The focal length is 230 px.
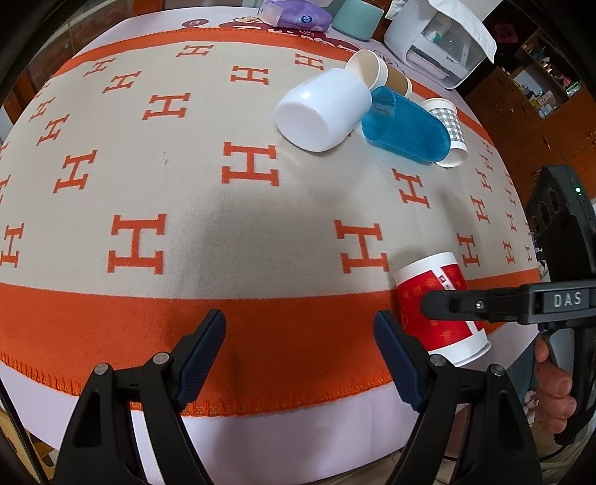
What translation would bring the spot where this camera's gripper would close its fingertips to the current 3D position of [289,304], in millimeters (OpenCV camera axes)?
(-4, 0, 21)

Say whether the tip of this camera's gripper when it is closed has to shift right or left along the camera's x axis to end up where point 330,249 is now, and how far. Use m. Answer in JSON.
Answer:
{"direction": "right", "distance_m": 0.026}

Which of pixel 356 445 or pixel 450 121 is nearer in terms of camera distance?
pixel 356 445

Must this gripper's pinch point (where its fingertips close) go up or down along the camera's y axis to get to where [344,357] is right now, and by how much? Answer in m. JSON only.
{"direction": "down", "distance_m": 0.040}

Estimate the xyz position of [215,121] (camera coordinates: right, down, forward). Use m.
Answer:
(-0.075, -0.121, 0.177)

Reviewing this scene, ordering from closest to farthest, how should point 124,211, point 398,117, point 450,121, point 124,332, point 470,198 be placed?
point 124,332, point 124,211, point 398,117, point 450,121, point 470,198

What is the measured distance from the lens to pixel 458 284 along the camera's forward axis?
0.129 meters

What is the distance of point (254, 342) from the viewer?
0.451 feet

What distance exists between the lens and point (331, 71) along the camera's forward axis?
17.0 cm

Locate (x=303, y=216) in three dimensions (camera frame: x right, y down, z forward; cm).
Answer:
(0.5, -2.8, 17.4)

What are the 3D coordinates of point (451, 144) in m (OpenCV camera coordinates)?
(0.197, -0.138, 0.218)

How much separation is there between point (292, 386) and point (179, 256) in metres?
0.115

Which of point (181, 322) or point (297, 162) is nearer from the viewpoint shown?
point (181, 322)

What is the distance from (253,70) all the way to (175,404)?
321 mm

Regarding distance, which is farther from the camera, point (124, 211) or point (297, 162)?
point (297, 162)

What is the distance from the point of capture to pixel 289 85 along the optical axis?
8.81 inches

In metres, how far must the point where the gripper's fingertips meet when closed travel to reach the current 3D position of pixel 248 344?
0.039

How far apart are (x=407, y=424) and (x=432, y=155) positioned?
0.292 meters

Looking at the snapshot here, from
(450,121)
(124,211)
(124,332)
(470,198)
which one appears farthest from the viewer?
(470,198)

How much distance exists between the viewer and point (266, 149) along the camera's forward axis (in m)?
0.183

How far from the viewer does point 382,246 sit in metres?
0.189

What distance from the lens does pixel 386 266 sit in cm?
18.4

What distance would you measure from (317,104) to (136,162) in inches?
6.04

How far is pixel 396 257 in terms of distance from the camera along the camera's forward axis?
0.623 feet

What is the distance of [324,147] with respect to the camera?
0.176m

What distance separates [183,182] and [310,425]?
202mm

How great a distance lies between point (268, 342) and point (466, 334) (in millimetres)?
130
